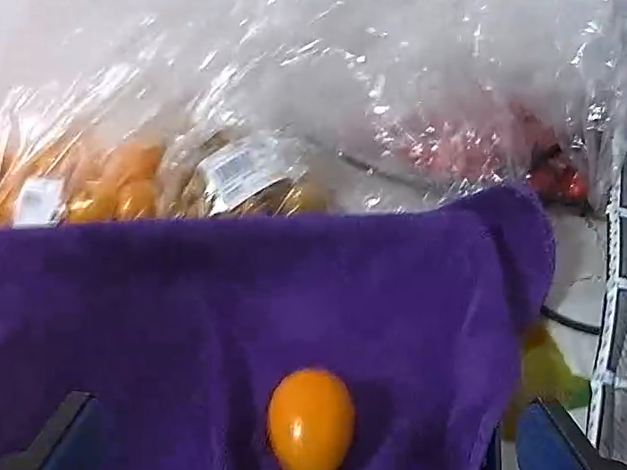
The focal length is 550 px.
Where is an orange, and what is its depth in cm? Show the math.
Location: (308, 414)
Opposite edges: (268, 426), (354, 426)
Size in the image = 354 - 268 = 86 px
Real size ≈ 3.1 cm
Depth = focal length · real size / size in the image = 550 · 3.1 / 86 = 19.8 cm
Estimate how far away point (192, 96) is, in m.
0.35
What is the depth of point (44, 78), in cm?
37.1
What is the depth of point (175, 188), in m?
0.33
